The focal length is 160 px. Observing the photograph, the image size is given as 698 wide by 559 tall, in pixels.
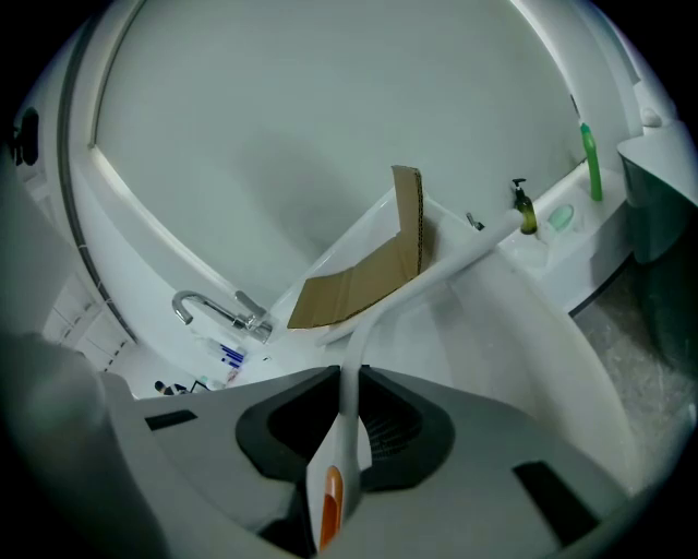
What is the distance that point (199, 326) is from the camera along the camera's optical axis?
51.5 cm

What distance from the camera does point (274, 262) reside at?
0.599 meters

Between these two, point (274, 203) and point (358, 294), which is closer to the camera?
point (358, 294)

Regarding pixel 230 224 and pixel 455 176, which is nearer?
pixel 455 176

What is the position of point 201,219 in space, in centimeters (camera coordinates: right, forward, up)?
(-58.3, 49.3, 24.0)

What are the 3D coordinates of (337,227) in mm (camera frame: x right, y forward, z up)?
(-40, 511, 171)

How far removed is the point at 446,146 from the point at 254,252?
28.37 inches

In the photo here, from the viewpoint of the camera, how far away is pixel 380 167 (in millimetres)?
395

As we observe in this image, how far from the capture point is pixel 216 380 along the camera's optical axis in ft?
1.754

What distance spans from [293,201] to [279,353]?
430mm

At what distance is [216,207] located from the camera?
468 mm

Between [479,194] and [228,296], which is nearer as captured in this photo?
[479,194]

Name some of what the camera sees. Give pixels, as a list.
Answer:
- blade (480, 246)
- handle (335, 470)

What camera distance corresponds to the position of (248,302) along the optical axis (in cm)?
39.3

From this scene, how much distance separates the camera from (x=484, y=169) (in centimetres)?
35.2

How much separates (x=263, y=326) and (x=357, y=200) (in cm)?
45.8

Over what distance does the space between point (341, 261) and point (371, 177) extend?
28.1cm

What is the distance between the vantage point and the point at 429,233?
18.8 centimetres
